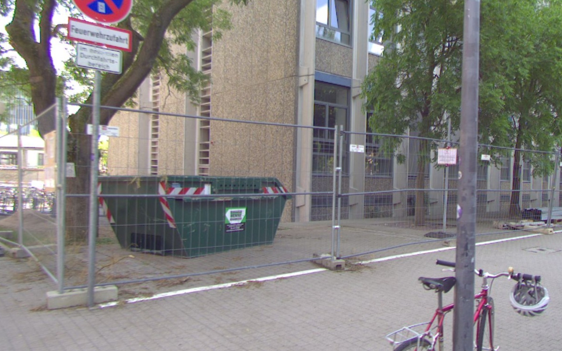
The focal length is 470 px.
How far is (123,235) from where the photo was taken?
26.6 feet

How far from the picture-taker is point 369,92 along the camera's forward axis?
40.1ft

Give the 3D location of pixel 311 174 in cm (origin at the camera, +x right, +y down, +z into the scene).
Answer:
(117, -2, 1732)

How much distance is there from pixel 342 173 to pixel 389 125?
5429 mm

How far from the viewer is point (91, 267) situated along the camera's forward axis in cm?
676

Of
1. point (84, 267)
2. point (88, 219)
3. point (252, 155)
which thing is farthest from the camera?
point (252, 155)

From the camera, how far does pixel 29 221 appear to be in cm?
1495

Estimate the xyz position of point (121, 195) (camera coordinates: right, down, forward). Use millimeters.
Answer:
(-2429, 290, 7563)

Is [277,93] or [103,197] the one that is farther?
[277,93]

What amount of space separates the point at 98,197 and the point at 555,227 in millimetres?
10561

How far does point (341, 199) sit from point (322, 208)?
1091 cm

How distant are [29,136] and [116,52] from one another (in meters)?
73.8

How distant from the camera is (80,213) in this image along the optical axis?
10722 millimetres

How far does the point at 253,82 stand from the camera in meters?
18.9

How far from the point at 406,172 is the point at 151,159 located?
14884 mm

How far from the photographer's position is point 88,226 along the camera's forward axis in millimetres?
10805

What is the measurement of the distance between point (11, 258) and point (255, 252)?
12.4 feet

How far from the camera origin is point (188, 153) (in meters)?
22.6

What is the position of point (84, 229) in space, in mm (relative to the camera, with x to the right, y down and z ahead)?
(-4222, 1134, 10758)

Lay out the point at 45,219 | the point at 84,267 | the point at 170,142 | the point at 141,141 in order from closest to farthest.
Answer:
the point at 84,267 → the point at 45,219 → the point at 170,142 → the point at 141,141

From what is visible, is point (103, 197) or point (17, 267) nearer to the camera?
point (17, 267)

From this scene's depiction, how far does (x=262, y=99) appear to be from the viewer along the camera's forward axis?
726 inches

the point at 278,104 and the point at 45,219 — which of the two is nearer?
the point at 45,219
